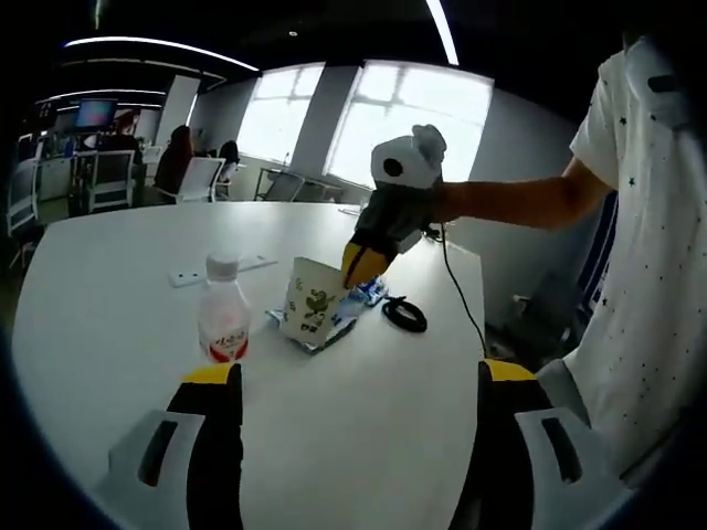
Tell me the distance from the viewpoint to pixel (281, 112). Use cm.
307.0
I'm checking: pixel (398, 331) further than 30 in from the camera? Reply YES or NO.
NO
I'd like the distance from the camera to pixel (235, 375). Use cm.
9.0
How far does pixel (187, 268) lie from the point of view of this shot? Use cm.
41.4
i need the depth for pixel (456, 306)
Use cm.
69.0
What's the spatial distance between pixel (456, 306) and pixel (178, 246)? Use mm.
838
